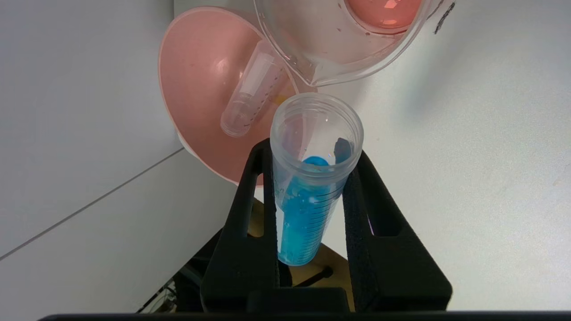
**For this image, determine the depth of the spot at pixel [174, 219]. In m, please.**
Approximately 0.553 m.

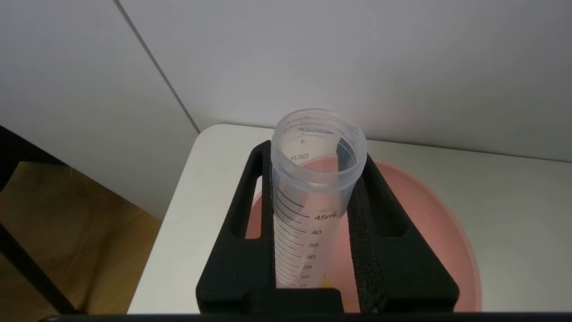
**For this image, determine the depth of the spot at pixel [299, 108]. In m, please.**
Approximately 0.283 m.

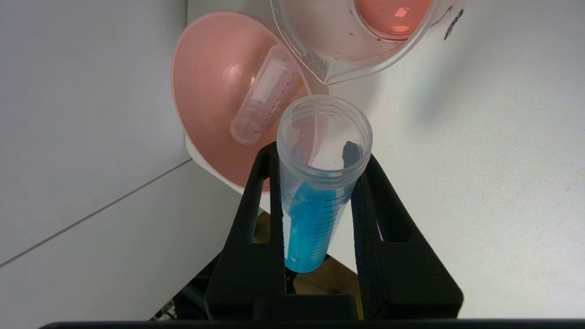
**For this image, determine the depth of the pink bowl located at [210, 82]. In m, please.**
Approximately 0.286 m.

